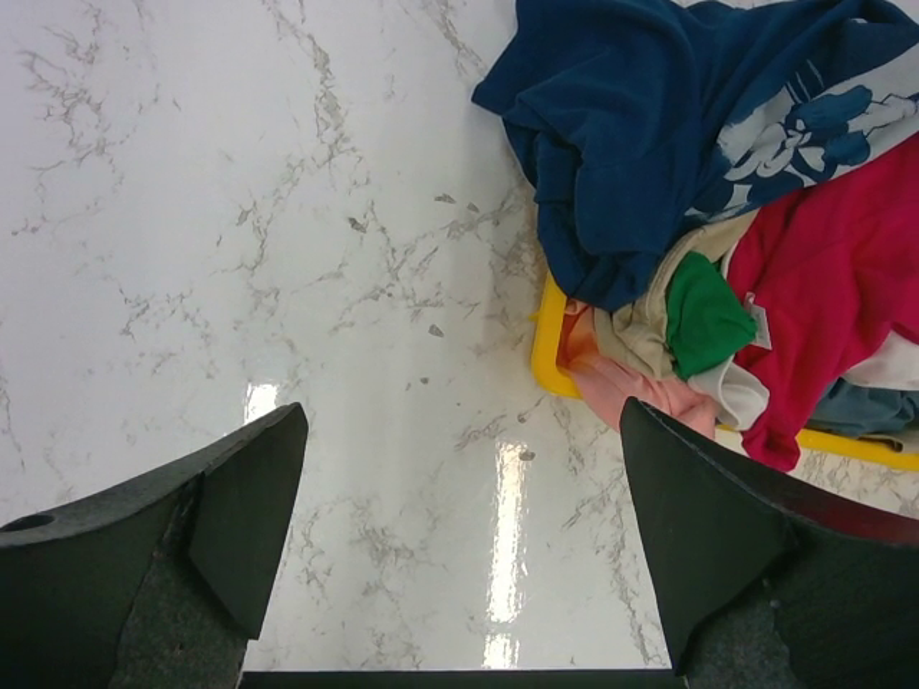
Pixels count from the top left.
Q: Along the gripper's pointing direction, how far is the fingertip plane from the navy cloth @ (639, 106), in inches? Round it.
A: around 8 inches
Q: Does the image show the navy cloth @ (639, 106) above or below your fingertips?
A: above
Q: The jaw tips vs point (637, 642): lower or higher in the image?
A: higher
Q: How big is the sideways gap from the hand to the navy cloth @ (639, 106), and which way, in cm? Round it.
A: 9 centimeters right
